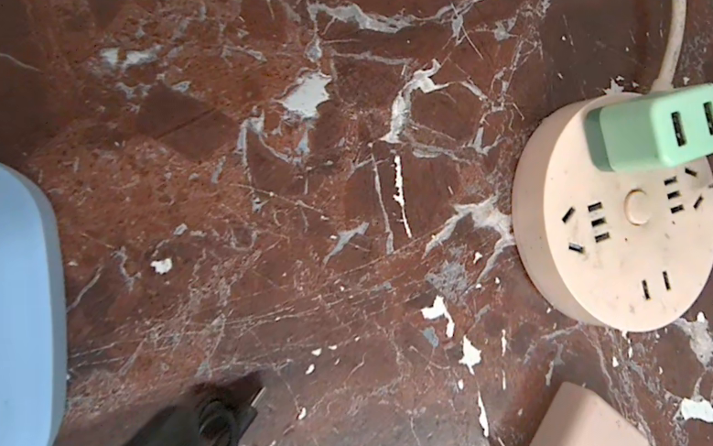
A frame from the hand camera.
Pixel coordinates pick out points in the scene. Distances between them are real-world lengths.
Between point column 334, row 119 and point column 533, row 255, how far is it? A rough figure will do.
Roughly 10 centimetres in a straight line.

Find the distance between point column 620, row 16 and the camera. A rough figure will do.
The camera is 30 centimetres from point column 620, row 16.

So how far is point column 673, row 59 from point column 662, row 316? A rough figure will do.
I'd say 12 centimetres.

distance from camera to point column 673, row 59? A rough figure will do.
Point column 673, row 59 sits about 29 centimetres away.

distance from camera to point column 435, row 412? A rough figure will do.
27 centimetres or so.

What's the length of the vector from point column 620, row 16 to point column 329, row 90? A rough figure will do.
Straight line: 16 centimetres.

